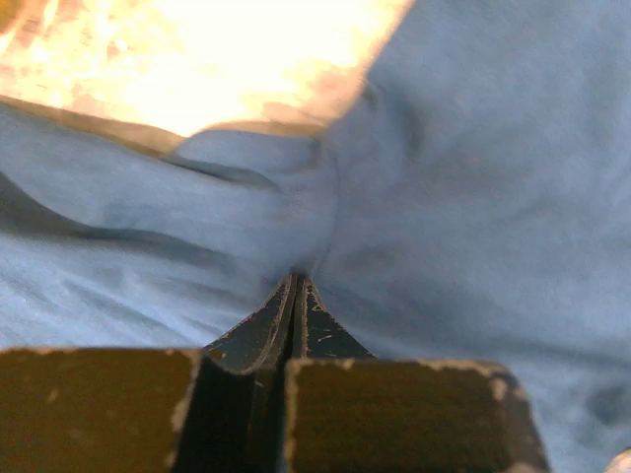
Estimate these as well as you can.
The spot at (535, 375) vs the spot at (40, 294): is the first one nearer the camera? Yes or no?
No

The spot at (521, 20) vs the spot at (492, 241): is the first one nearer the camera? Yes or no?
Yes

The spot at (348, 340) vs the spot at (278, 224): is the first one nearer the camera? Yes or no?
Yes

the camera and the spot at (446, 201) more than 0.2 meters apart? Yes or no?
No

